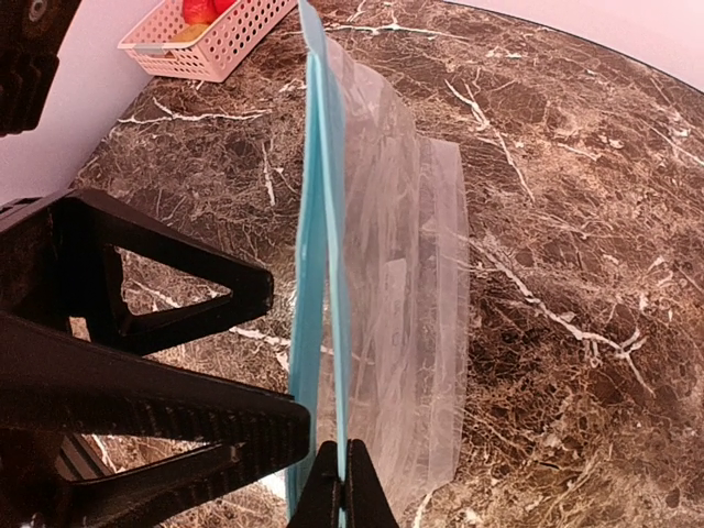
Guess how far the spot at (502, 149) is from the lens. Use a full sentence.

The spot at (502, 149) has a depth from the camera of 32.3 cm.

farther from camera: the spot at (248, 208) or the spot at (447, 383)? Use a full sentence.

Comparing how far the spot at (248, 208) and the spot at (447, 383) are from the camera, the farther is the spot at (248, 208).

What distance separates the spot at (162, 289) from the camera? Use a full sentence.

The depth of the spot at (162, 289) is 35.3 cm.

Work out how far the spot at (332, 457) is from the camera's viewpoint. Use a full sentence.

The camera sees the spot at (332, 457) at a depth of 8.2 cm.

How much distance separates the camera from the spot at (99, 460)? Use a full sentence.

From where the picture was taken, the spot at (99, 460) is about 29.8 cm away.

